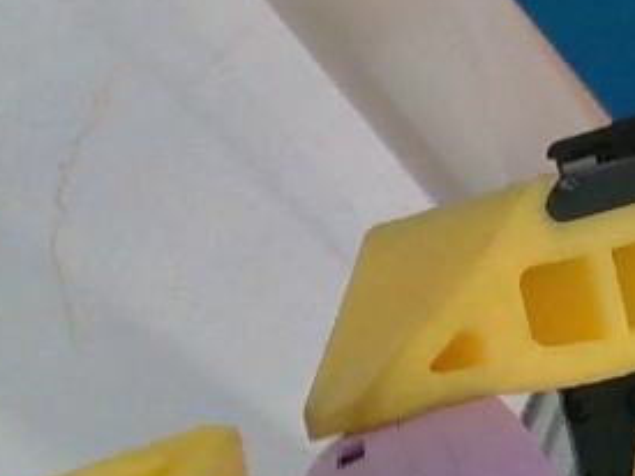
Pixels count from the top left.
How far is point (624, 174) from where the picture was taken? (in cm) Its depth is about 11.3 cm.
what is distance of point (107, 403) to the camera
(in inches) It's 17.2 in away.
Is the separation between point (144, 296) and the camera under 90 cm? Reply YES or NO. YES.
